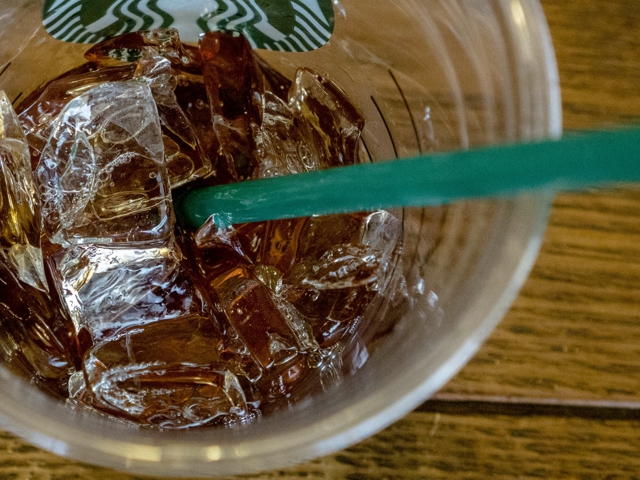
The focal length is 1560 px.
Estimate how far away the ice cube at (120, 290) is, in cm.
28.0
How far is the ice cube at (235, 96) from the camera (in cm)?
28.8
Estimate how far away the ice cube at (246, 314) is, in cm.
27.7
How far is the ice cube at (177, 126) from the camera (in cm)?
29.4
